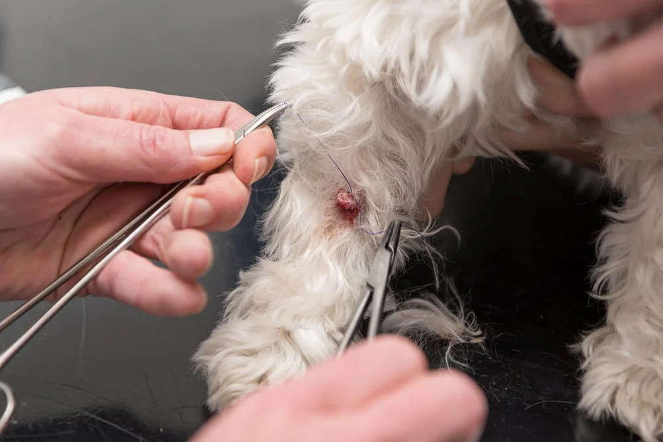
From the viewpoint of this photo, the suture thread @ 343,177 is 326 millimetres away.
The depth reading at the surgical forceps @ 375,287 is 291 millimetres.
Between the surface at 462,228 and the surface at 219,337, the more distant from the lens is the surface at 462,228.
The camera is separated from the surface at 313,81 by 316 millimetres.
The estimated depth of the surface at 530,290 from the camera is 345 millimetres.
